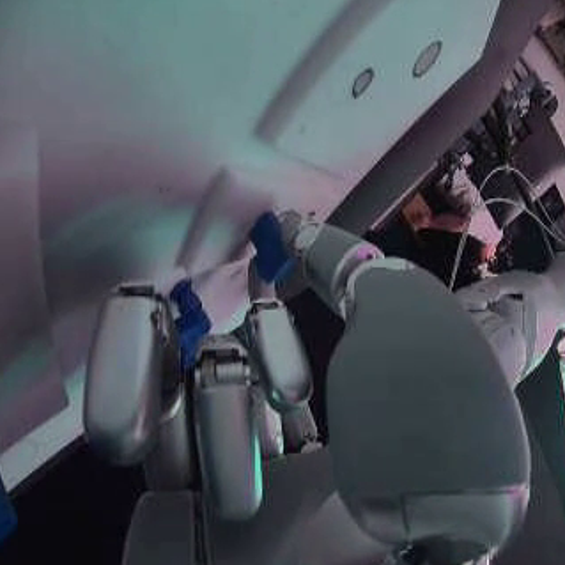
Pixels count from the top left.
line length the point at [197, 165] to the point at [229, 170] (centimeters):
1.5
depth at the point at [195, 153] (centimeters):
7.6
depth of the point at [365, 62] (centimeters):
8.0
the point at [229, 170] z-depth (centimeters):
9.2
